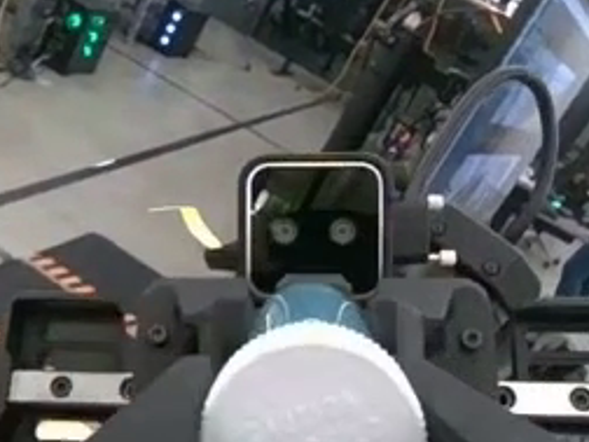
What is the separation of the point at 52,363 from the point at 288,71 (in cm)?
596.0

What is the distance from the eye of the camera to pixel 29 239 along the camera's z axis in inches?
113.79

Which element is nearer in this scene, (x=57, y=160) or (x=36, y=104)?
(x=57, y=160)

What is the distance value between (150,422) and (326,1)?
600.1 cm

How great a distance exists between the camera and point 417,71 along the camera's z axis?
111.3 centimetres

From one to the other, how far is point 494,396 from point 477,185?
105.0cm

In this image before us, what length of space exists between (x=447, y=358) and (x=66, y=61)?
16.567ft

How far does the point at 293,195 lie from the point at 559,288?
4.919m

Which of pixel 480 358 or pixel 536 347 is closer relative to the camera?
pixel 480 358

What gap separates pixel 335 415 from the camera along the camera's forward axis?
87 mm

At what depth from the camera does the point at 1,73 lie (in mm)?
4306

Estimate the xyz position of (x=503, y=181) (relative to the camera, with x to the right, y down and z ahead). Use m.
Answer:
(0.369, -0.069, 1.389)

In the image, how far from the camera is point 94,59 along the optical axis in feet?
16.720

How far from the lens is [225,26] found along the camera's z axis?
242.09 inches

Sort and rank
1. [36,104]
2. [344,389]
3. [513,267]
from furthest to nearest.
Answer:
[36,104] → [513,267] → [344,389]

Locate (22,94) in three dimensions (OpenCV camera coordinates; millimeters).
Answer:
(-1533, -708, 4176)

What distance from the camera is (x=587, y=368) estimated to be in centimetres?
21.7

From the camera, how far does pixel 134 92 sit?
525.4 cm

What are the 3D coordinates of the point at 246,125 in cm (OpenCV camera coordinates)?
(-36.9, -70.8, 567.1)

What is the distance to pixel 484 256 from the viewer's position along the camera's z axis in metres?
0.304

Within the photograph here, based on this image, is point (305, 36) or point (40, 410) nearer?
point (40, 410)

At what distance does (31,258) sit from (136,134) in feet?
6.064

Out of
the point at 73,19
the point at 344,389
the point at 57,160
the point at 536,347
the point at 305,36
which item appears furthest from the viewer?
the point at 305,36
